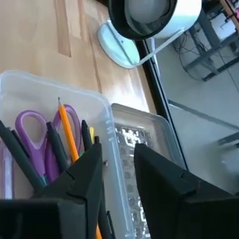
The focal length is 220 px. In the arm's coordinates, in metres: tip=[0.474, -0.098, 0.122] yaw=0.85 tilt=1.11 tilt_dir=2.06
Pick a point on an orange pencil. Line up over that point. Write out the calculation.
Orange pencil: at (68, 133)
Where the gripper would land: (30, 209)
Gap right in the image ≈ 0.021 m
Gap up in the image ≈ 0.079 m
Image right, in the arm's axes = (cos(yaw), sin(yaw)) = (cos(0.85), sin(0.85)) = (0.660, 0.751)
Image up, in the arm's axes = (-sin(yaw), cos(yaw)) = (-0.751, 0.660)
Move = gap right × image right + gap up × image up = 0.021 × (0.660, 0.751) + 0.079 × (-0.751, 0.660) = (-0.045, 0.068) m
New position = tip + move = (0.474, -0.098) + (-0.045, 0.068) = (0.429, -0.030) m
Length of the move = √((-0.045)² + 0.068²) = 0.082 m
Already lined up (within 0.02 m)? 0.082 ≥ 0.02, so no
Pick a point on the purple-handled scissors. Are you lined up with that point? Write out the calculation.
Purple-handled scissors: at (32, 133)
Where the gripper would land: (30, 209)
Gap right in the image ≈ -0.013 m
Gap up in the image ≈ 0.077 m
Image right, in the arm's axes = (cos(yaw), sin(yaw)) = (cos(0.85), sin(0.85)) = (0.660, 0.751)
Image up, in the arm's axes = (-sin(yaw), cos(yaw)) = (-0.751, 0.660)
Move = gap right × image right + gap up × image up = -0.013 × (0.660, 0.751) + 0.077 × (-0.751, 0.660) = (-0.066, 0.041) m
New position = tip + move = (0.474, -0.098) + (-0.066, 0.041) = (0.408, -0.057) m
Length of the move = √((-0.066)² + 0.041²) = 0.078 m
Lined up (within 0.02 m)? 0.078 ≥ 0.02, so no
